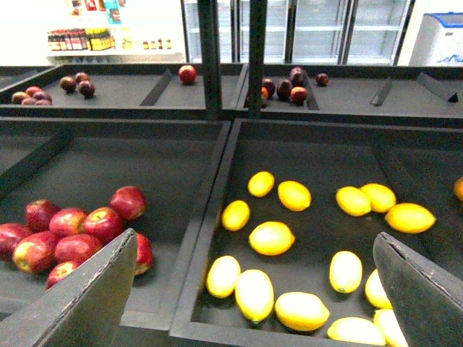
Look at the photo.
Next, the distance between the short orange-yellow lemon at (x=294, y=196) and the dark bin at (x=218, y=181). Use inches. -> About 7.4 in, straight-line.
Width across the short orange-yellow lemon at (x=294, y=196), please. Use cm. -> Approximately 8.1 cm.
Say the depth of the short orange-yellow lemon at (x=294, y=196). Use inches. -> I'd estimate 27.3 in.
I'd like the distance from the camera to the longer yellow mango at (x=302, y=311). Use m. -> Roughly 0.446 m from the viewpoint.
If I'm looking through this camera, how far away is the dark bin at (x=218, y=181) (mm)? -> It's roughly 677 mm from the lens.
